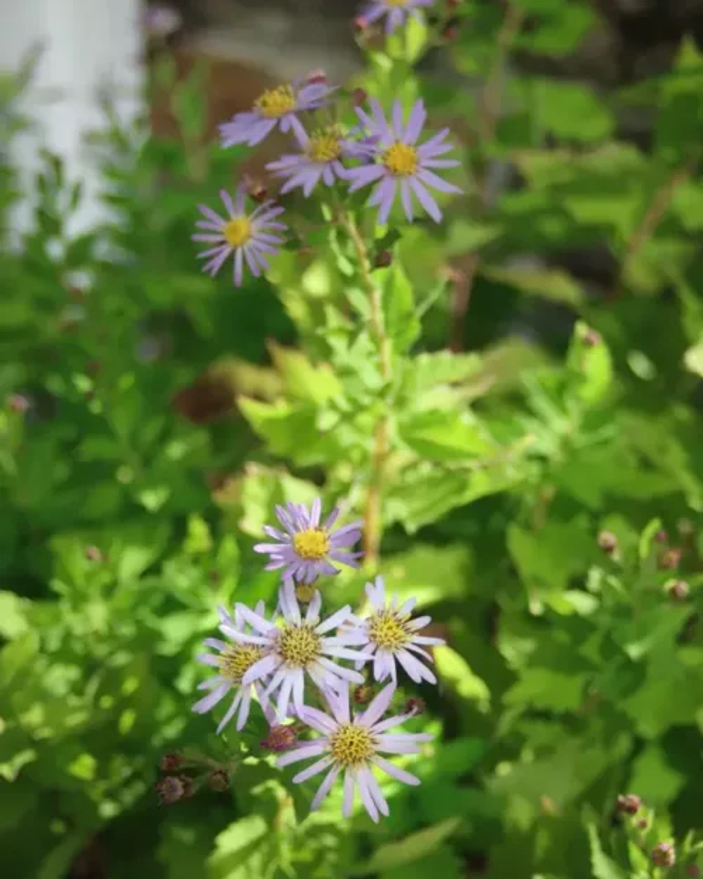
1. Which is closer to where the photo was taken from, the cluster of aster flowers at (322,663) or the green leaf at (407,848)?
The cluster of aster flowers
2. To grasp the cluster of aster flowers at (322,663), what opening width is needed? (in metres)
0.045 m
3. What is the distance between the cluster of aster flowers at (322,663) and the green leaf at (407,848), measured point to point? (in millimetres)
82 mm
